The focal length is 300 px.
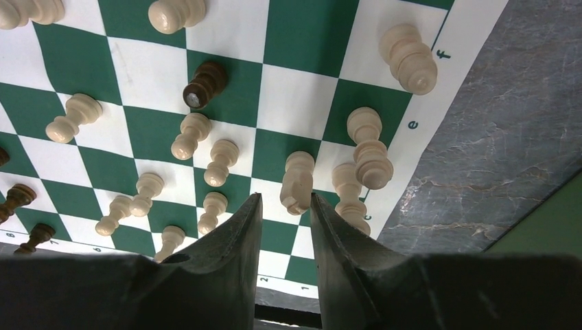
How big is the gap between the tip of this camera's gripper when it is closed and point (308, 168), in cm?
2.8

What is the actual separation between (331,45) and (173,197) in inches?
5.71

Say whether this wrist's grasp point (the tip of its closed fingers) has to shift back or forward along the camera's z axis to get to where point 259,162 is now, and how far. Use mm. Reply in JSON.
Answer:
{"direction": "forward", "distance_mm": 30}

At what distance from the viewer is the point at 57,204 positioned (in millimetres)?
222

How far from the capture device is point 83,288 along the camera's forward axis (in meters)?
0.032

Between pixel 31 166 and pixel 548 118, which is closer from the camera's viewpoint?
pixel 548 118

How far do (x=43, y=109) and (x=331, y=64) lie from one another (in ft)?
0.540

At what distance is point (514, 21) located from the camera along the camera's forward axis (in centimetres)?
12.2

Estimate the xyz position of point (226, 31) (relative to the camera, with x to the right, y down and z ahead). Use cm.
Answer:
(-2.8, -6.1, 13.3)

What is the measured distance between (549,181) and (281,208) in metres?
0.161

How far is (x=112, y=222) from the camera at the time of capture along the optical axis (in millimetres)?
196

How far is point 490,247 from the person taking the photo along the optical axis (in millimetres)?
209

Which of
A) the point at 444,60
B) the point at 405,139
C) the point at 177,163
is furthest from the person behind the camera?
the point at 177,163

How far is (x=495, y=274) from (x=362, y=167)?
8.9 cm

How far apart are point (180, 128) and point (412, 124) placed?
0.401ft

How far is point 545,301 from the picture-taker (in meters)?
0.031

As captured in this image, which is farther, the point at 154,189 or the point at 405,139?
the point at 154,189

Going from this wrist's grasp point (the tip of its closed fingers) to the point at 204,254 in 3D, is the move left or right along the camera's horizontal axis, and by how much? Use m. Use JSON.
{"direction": "left", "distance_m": 0.020}

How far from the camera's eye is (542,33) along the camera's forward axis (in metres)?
0.124

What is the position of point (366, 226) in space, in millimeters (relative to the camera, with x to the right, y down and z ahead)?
(38, 30, 145)

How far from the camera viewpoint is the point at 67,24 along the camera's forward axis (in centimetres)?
13.7

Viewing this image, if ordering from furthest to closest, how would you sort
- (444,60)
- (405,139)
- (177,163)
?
(177,163), (405,139), (444,60)

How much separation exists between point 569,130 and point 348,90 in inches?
4.57

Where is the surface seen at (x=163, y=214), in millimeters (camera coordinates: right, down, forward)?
(-94, 36, 217)

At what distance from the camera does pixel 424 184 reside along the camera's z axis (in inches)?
7.12

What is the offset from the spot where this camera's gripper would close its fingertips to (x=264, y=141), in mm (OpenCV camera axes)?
(-12, -31, 20)

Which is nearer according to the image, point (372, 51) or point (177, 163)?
point (372, 51)
